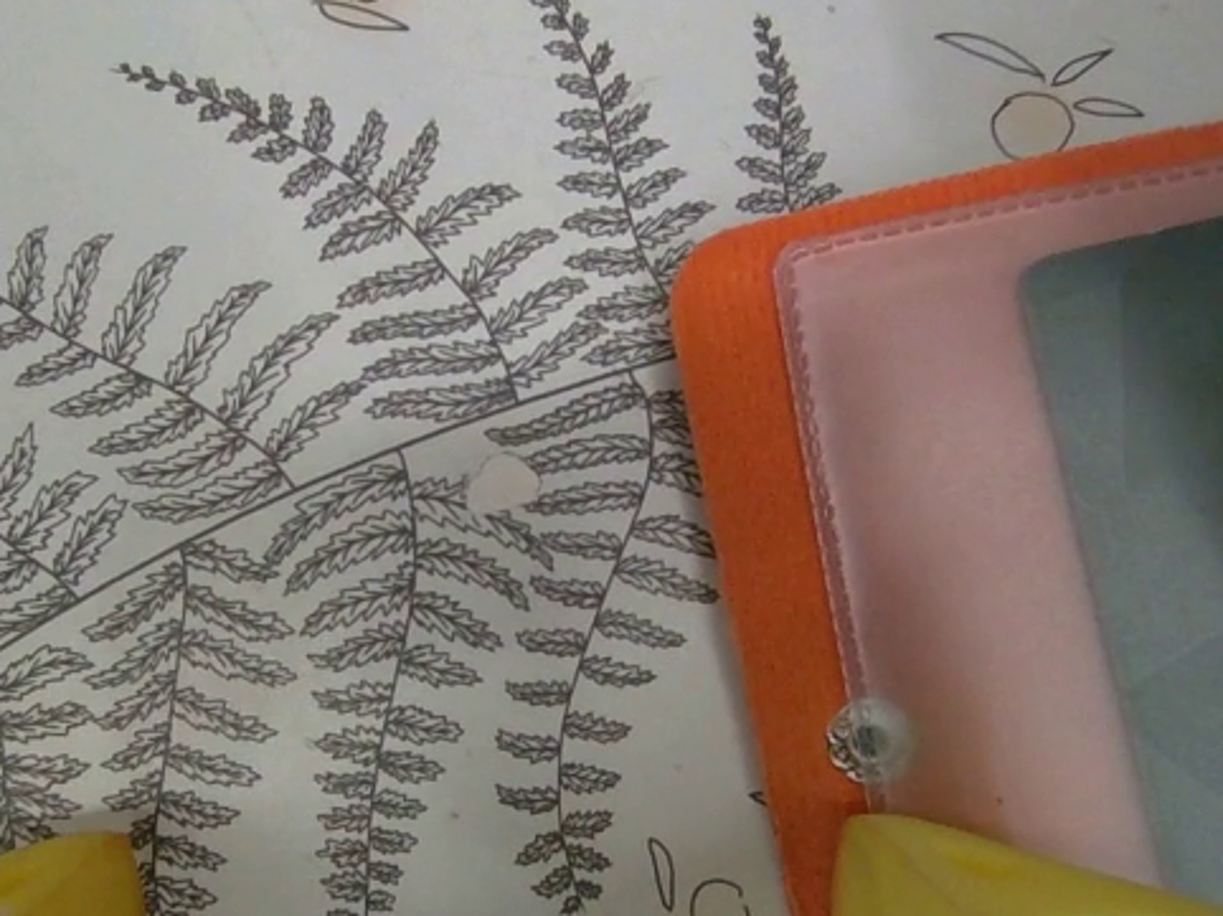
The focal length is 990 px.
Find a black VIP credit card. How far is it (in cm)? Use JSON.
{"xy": [1150, 326], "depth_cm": 9.4}
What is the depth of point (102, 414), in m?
0.10
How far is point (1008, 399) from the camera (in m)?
0.10
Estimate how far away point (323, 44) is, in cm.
10.6
